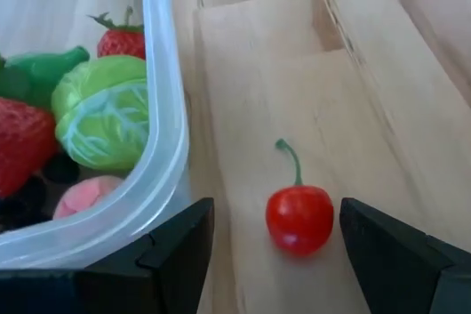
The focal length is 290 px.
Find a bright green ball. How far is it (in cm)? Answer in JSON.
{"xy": [99, 97], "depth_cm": 10.6}
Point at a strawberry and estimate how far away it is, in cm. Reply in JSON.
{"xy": [12, 127], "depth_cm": 10.5}
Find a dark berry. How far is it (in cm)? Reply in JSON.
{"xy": [4, 210], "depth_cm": 10.7}
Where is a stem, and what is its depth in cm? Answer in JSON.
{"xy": [282, 145], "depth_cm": 14.1}
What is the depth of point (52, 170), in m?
0.12
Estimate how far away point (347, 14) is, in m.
0.18
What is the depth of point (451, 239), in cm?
11.2
